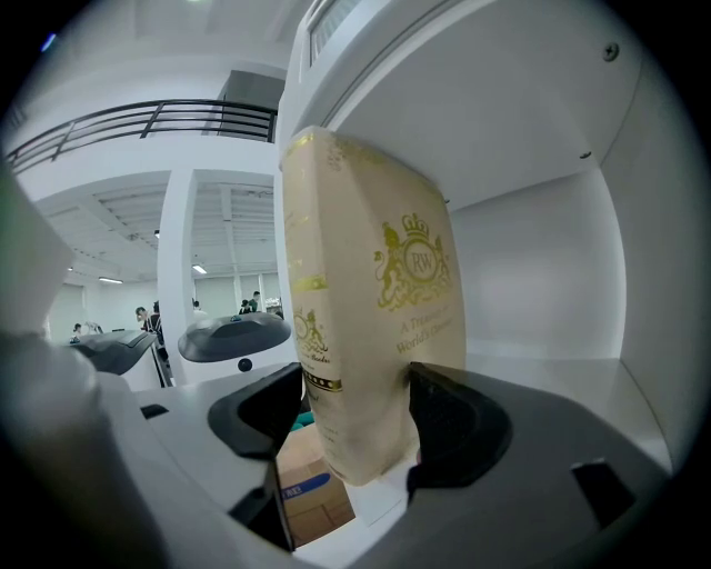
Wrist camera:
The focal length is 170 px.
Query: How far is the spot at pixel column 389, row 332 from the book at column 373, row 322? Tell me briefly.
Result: Estimated: 0.011m.
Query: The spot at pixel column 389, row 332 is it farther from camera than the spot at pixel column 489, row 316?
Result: no
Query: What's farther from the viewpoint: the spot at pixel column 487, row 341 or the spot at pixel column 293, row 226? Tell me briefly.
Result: the spot at pixel column 487, row 341
